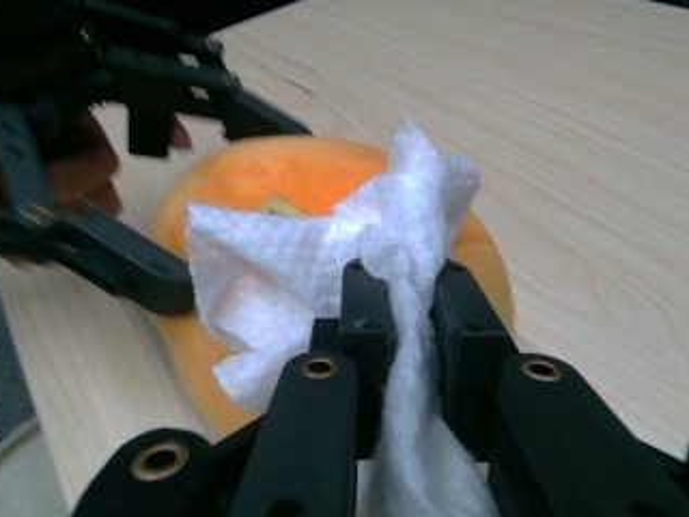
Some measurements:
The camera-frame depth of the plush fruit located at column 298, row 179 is 14.4 centimetres.
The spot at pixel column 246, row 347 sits 11.7 centimetres from the camera.
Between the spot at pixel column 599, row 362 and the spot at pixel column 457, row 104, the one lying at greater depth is the spot at pixel column 457, row 104.
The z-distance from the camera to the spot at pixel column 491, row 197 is 28.6 centimetres.
